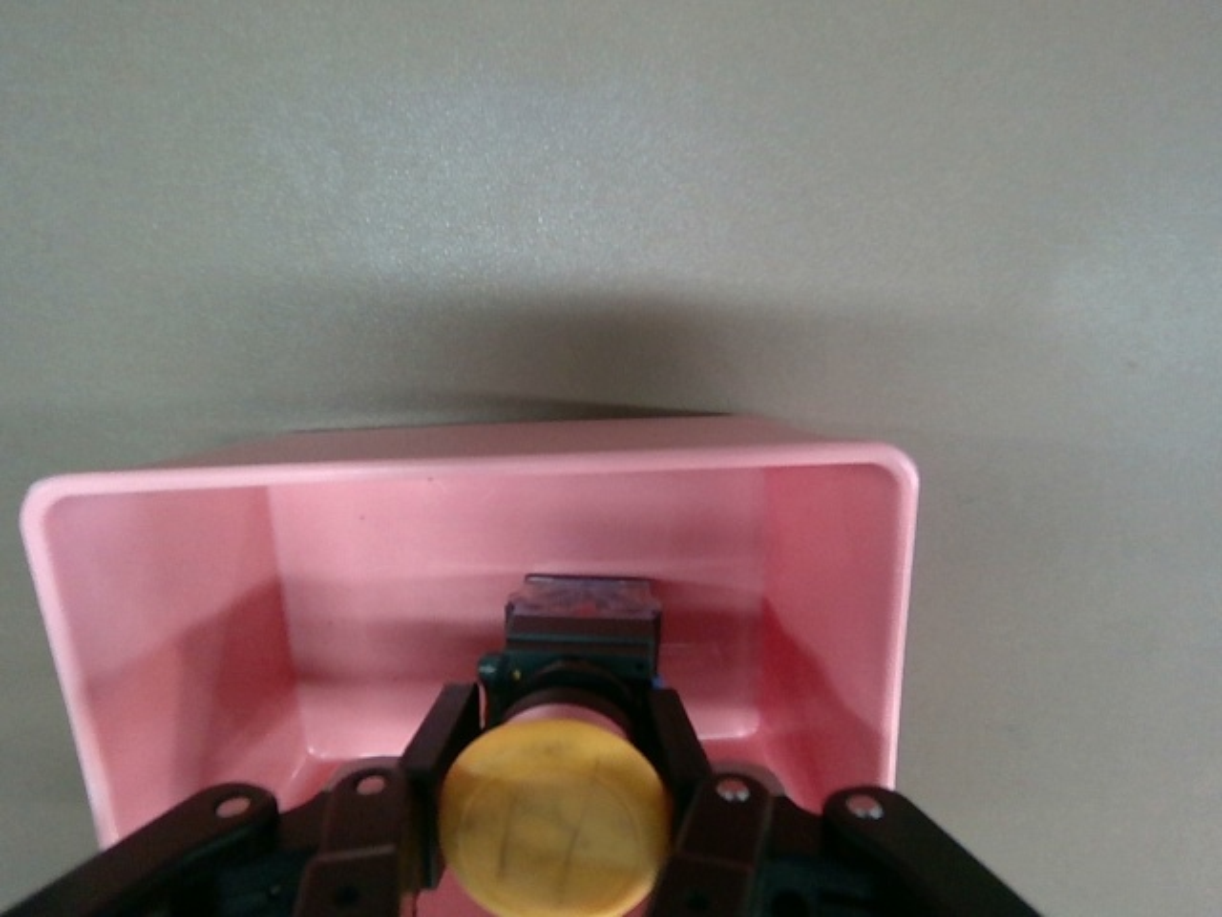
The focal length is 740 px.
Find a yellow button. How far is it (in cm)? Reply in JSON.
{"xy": [554, 820], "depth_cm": 11.9}
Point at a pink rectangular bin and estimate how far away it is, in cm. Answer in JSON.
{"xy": [264, 606], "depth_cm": 18.2}
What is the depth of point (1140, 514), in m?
0.204
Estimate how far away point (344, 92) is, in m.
0.168
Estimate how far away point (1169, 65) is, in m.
0.178
